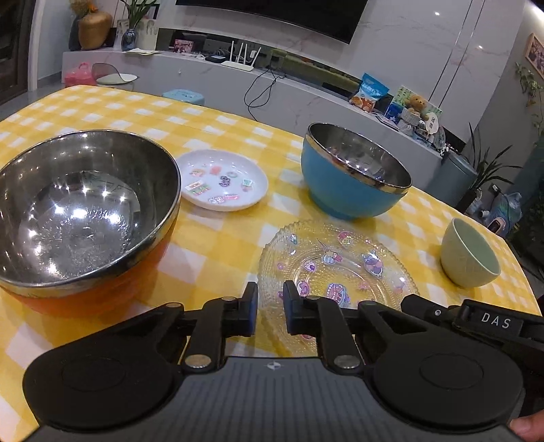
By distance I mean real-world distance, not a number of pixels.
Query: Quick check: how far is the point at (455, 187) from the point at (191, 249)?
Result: approx. 65.2 inches
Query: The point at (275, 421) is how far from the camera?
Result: approx. 1.6 inches
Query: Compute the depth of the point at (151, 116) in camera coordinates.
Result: approx. 12.8 inches
